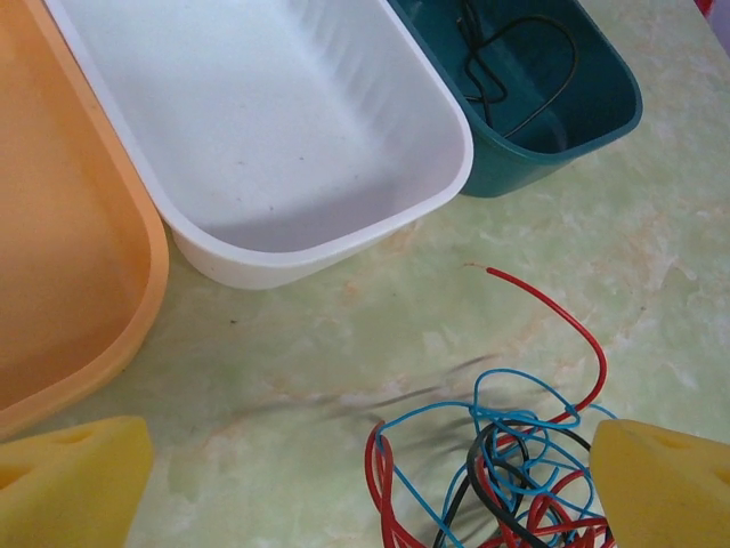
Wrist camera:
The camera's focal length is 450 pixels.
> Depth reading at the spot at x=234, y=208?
243 mm.
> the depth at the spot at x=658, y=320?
326 mm.
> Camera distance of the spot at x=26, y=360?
185 mm.
